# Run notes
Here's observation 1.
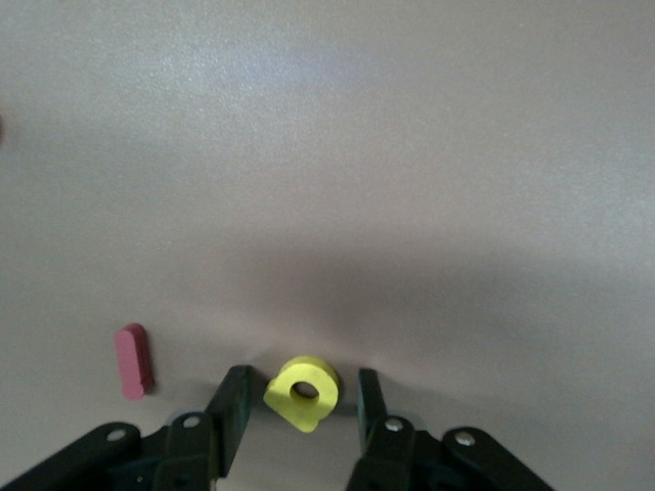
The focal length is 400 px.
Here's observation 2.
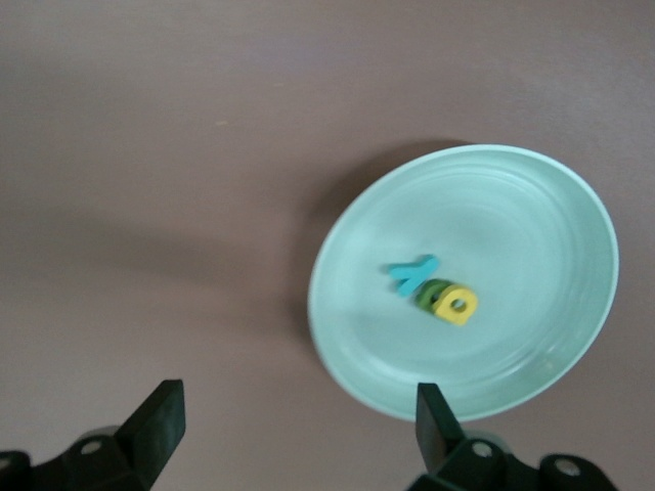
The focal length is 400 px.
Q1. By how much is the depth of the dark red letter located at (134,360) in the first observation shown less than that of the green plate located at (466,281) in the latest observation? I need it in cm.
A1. 12.4 centimeters.

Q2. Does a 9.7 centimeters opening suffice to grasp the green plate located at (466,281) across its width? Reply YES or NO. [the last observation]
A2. NO.

